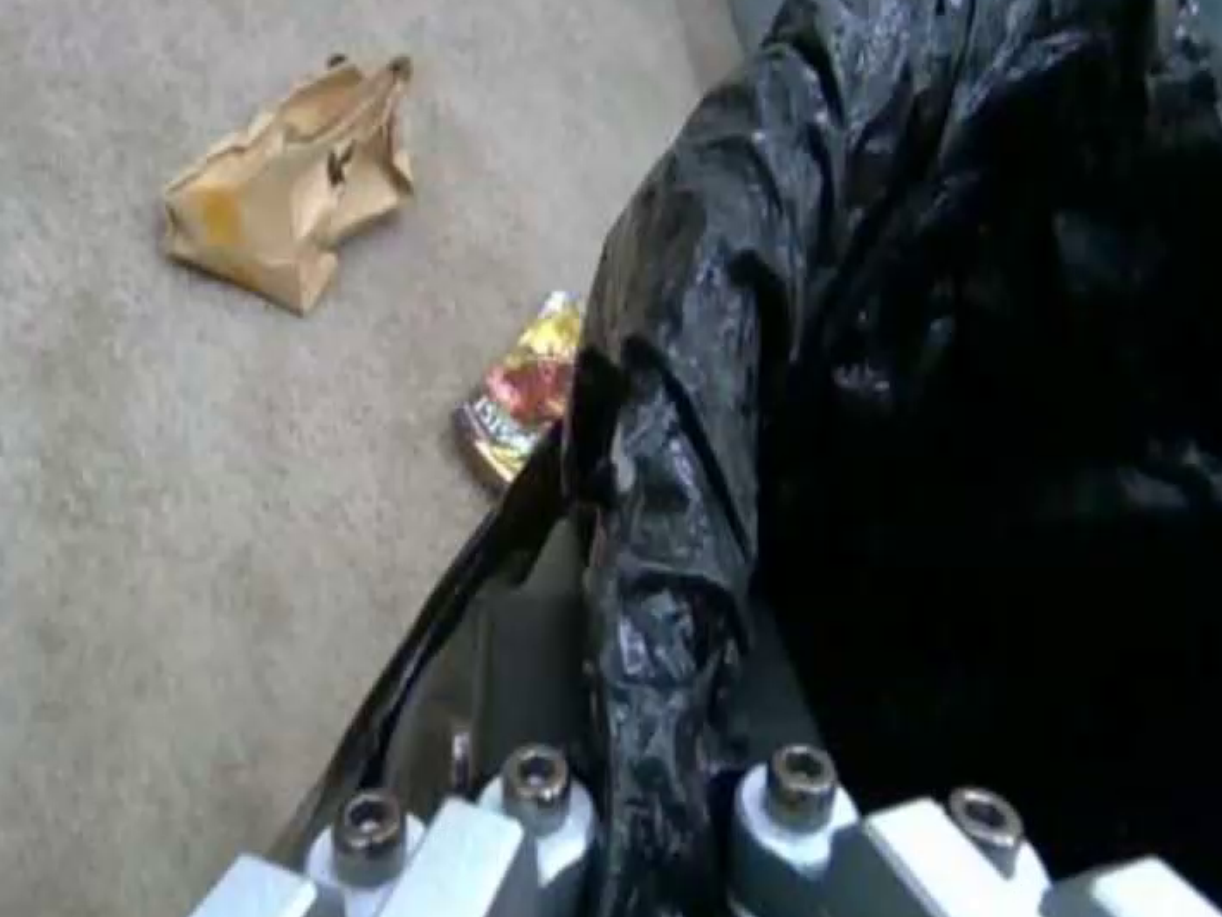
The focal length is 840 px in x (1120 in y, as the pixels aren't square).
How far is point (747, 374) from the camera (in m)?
0.117
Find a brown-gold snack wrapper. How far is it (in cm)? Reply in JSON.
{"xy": [519, 392], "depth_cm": 57.9}
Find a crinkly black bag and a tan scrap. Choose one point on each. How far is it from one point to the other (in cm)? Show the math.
Crinkly black bag: pixel (1022, 392), depth ~ 18.3 cm
Tan scrap: pixel (290, 183), depth ~ 50.1 cm
Offset in the image plane ~ 29.3 cm
Depth offset = 50.1 - 18.3 = 31.8 cm
Distance = sqrt(offset in the image plane**2 + depth offset**2) = sqrt(29.3**2 + 31.8**2) = 43.2 cm
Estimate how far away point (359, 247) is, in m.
0.563
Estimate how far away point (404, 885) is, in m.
0.076
